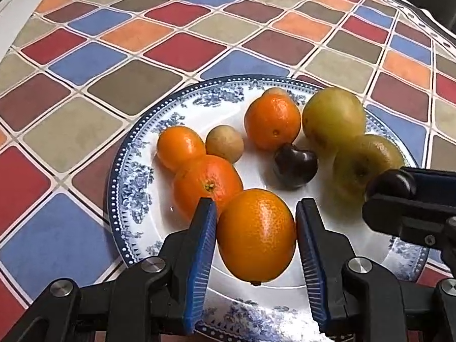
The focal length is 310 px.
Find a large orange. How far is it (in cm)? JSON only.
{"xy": [255, 226], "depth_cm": 10.7}
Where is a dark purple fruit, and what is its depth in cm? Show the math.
Pixel: (295, 166)
Edges: (273, 159), (314, 175)
Apparent size = √((314 − 273)² + (175 − 159)²) = 44 px
True size ≈ 2.9 cm
Depth = focal length × true size / apparent size = 310 × 2.9 / 44 = 20.4 cm
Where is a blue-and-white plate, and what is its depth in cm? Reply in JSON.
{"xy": [269, 315], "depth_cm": 13.6}
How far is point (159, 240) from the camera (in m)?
0.160
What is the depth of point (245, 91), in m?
0.264
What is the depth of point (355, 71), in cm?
33.7
